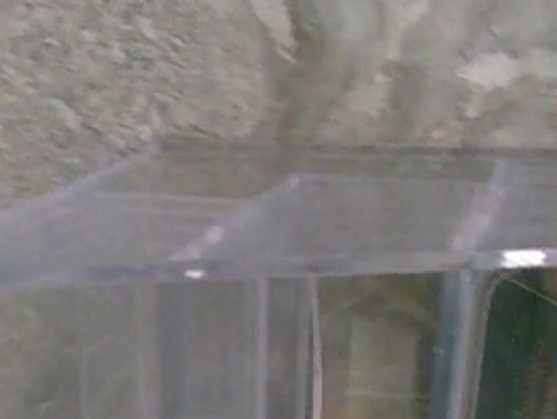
> From the viewpoint of this shot, is the surface at <299, 214> under 20 cm away? True or false?
True.
> Please compute the straight-line distance between the surface at <229, 111> and the surface at <276, 409>. Measure in centimeters. Number only.
5.7
> Is the surface at <134, 115> out past 10 cm from the camera? True or false?
True.
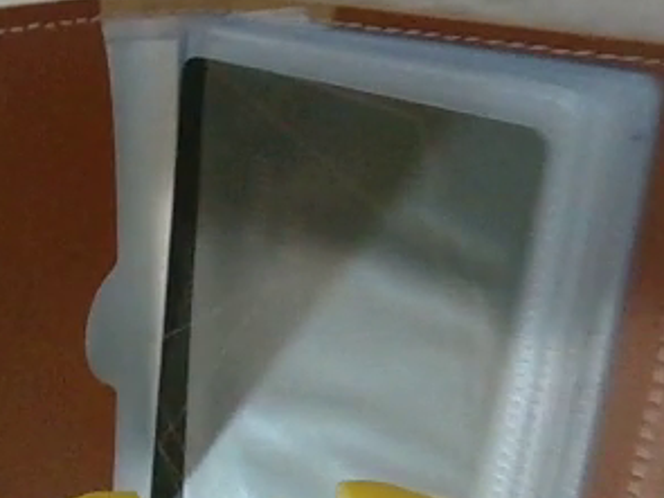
> From the viewpoint of this shot, is the surface at <350, 102> under 20 cm away? True or false?
True.
> Please compute the straight-line distance between the surface at <554, 490> and the surface at <109, 41>. Measure in centimeters. Number only.
8.9
> Is the surface at <77, 332> out past 26 cm from the camera? True or false?
False.
